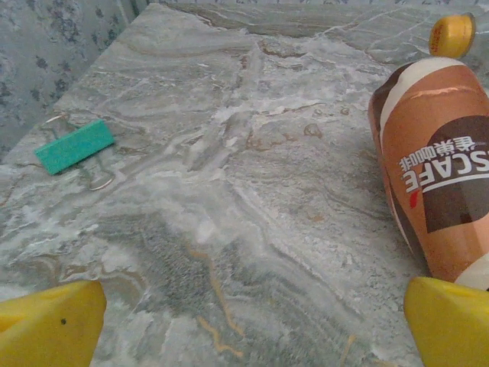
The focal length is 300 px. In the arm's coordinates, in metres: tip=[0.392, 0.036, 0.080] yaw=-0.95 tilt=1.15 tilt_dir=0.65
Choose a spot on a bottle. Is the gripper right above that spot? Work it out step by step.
Bottle: at (429, 114)
Where the gripper would land: (260, 344)
Error right in the image ~ 0.085 m
Error up in the image ~ 0.084 m
Image right, in the arm's axes = (cos(yaw), sin(yaw)) = (cos(-0.95), sin(-0.95)) = (0.582, -0.813)
Image up, in the arm's axes = (-sin(yaw), cos(yaw)) = (0.813, 0.582)
Move = error right * image right + error up * image up = 0.085 * (0.582, -0.813) + 0.084 * (0.813, 0.582) = (0.118, -0.020) m
New position = tip + move = (0.392, 0.036) + (0.118, -0.020) = (0.510, 0.016) m
Distance to move = sqrt(0.118**2 + (-0.020)**2) = 0.120 m
Lined up (within 0.02 m)? 0.120 >= 0.02, so no
